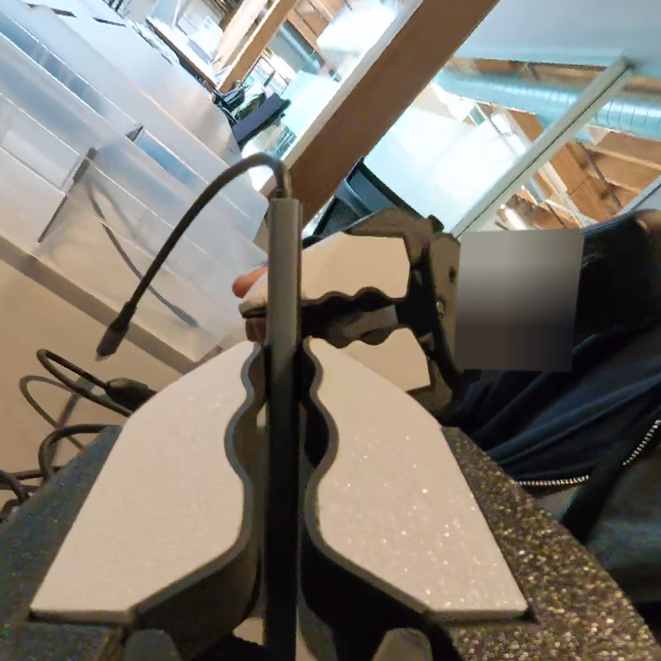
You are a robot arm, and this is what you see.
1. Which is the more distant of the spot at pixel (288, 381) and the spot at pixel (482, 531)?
spot at pixel (288, 381)
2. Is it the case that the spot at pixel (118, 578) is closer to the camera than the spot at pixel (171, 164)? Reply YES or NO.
YES
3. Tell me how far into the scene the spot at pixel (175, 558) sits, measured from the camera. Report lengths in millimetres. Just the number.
63
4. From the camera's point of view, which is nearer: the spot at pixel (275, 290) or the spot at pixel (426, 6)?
spot at pixel (275, 290)
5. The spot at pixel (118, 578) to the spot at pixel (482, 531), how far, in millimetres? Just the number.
53
